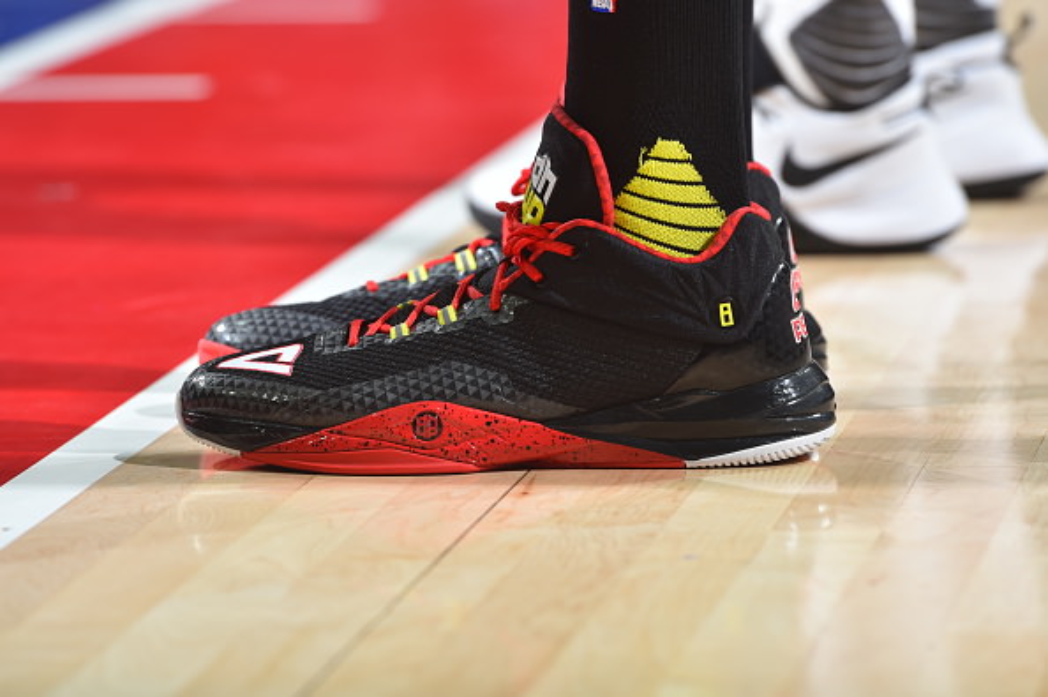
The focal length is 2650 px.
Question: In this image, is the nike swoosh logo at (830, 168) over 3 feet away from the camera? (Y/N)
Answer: Y

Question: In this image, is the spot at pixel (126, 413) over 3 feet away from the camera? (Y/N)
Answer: Y

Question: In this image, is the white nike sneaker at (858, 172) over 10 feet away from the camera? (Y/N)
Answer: N

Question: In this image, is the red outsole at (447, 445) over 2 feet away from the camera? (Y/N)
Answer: Y

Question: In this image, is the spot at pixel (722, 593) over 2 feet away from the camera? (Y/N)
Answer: Y

